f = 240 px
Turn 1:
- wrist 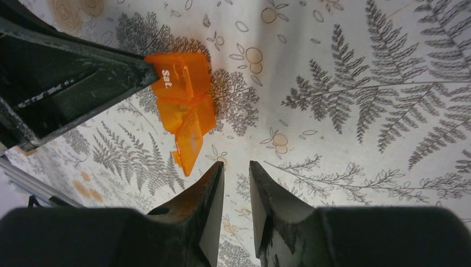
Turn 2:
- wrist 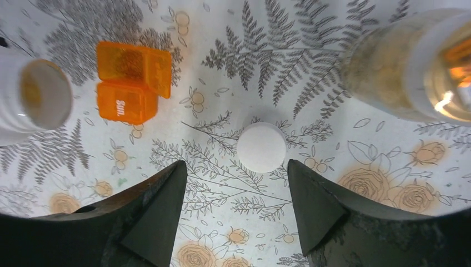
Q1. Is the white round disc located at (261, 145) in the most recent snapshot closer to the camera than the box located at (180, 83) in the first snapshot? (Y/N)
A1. N

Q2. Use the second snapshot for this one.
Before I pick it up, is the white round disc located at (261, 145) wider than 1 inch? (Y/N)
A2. Y

